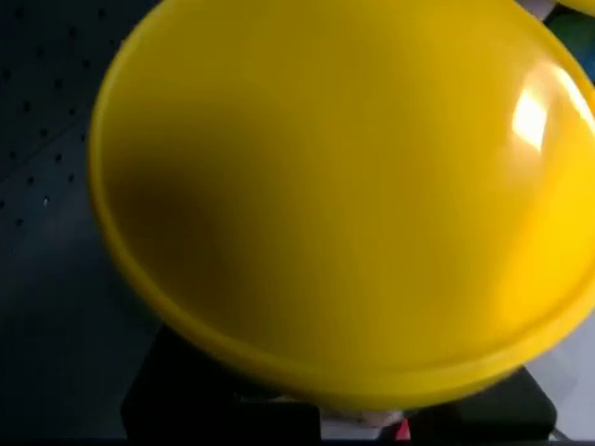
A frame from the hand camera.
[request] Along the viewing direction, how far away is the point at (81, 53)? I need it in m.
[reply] Approximately 0.296 metres.
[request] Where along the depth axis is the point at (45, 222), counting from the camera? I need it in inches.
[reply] Looks like 12.3 inches.
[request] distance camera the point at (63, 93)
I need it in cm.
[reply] Looks like 29.6 centimetres.
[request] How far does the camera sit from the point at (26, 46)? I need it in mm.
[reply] Maybe 262 millimetres.
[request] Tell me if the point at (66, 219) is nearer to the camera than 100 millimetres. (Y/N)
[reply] N
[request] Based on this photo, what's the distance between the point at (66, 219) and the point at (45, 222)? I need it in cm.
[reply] roughly 1.5 centimetres
